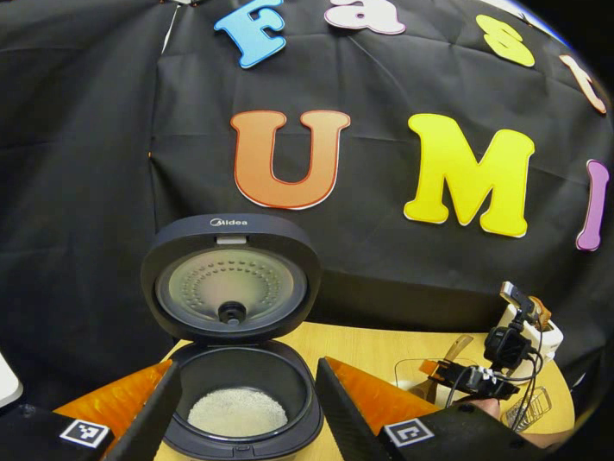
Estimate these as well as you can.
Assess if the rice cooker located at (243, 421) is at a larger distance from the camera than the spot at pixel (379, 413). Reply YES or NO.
YES.
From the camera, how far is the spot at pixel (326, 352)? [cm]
58.0 cm.
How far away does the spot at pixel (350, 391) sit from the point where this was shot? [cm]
10.3 cm.
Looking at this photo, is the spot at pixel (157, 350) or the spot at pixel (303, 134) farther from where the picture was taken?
The spot at pixel (157, 350).
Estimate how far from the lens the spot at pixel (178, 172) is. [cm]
70.2 cm.
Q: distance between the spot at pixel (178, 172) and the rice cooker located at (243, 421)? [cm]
71.0 cm.
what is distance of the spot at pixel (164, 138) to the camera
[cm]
69.2 cm.
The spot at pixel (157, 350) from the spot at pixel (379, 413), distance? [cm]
97.7 cm.
